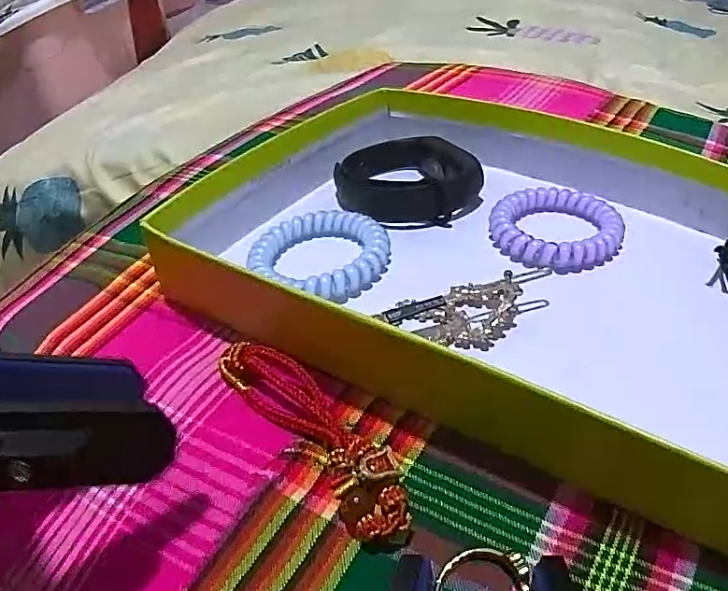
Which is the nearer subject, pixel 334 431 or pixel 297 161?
pixel 334 431

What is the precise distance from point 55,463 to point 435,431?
96 millimetres

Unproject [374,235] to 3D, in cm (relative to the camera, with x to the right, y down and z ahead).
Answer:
(0.3, -2.2, 21.1)

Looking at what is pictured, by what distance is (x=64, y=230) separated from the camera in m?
0.571

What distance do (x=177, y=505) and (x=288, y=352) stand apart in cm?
5.6

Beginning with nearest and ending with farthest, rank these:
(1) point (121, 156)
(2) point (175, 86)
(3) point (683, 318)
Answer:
1. (3) point (683, 318)
2. (1) point (121, 156)
3. (2) point (175, 86)

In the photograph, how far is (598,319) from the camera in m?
0.175

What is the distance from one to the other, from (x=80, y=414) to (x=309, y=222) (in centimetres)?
13.6

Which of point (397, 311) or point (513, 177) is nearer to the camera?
point (397, 311)

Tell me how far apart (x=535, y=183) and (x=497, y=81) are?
0.511ft

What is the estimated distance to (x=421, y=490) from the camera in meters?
0.136

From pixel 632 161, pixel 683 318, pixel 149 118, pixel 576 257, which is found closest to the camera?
pixel 683 318

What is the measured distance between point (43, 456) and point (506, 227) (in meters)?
0.170

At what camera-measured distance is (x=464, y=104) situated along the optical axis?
0.263 meters

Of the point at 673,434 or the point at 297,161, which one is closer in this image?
the point at 673,434

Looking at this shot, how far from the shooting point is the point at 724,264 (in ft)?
0.627

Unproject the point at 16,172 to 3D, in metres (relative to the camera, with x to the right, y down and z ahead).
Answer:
(-0.430, -0.175, 0.608)

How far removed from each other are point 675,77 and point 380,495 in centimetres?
72.7

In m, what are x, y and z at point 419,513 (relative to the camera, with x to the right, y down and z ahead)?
(0.013, 0.052, 0.131)

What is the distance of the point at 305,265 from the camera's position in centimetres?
21.6

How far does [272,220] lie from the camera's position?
25.3cm

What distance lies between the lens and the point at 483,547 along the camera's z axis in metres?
0.121

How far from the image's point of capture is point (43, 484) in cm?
9.8
